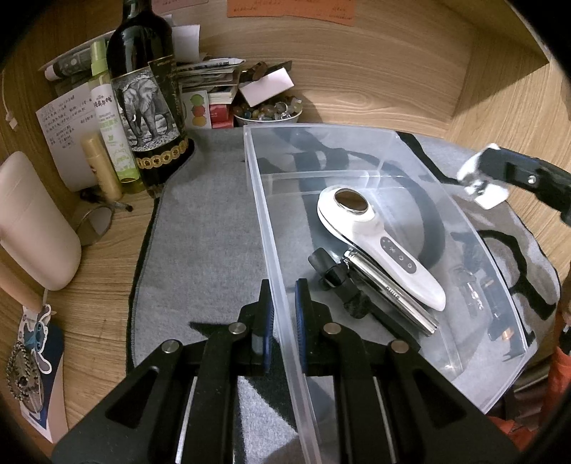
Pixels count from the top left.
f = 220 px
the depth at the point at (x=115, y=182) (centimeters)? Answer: Somewhere near 22.4 cm.
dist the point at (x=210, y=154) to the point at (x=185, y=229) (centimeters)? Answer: approx 11.6 cm
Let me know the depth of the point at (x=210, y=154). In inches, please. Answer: The point at (x=210, y=154) sits about 10.3 in away.
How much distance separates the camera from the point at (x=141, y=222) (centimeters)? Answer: 21.7 cm, roughly.
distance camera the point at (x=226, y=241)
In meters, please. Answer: 0.195 m from the camera.
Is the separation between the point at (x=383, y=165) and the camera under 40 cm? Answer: yes
